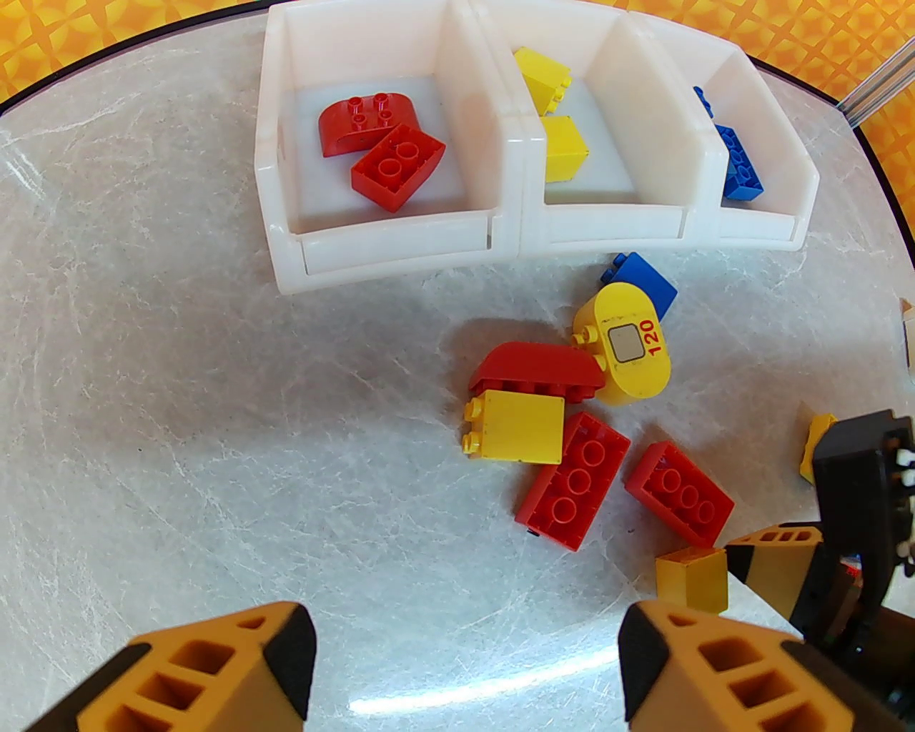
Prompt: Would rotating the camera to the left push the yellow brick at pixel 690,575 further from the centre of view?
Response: Yes

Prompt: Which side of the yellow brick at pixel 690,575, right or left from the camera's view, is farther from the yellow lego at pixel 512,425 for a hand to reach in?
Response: Right

